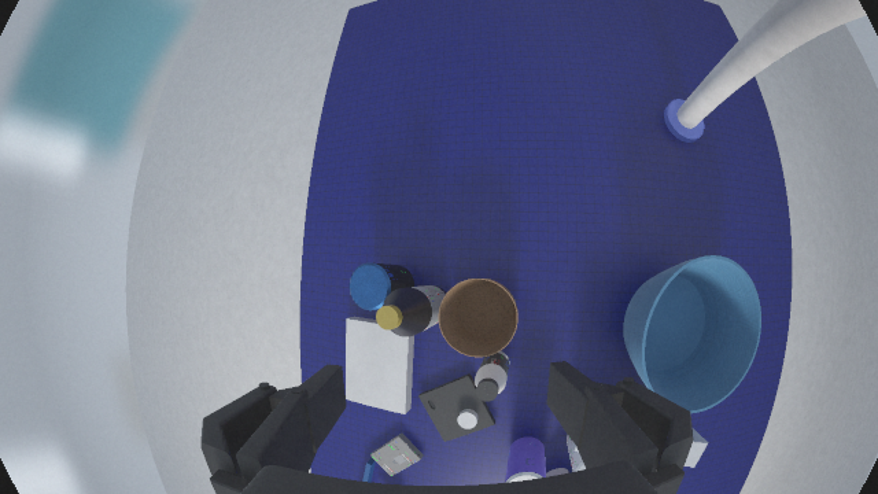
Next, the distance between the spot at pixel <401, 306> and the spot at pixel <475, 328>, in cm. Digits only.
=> 18.3
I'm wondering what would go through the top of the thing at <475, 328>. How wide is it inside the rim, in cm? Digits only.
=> 11.0
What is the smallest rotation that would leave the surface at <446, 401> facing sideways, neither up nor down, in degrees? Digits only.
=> 90
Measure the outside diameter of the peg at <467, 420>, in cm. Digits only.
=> 3.4
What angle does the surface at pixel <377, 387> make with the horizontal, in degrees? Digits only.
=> 0
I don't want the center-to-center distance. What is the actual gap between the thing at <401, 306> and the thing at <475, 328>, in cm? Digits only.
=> 0.6
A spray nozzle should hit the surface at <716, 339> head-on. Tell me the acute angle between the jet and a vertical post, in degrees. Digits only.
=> 79
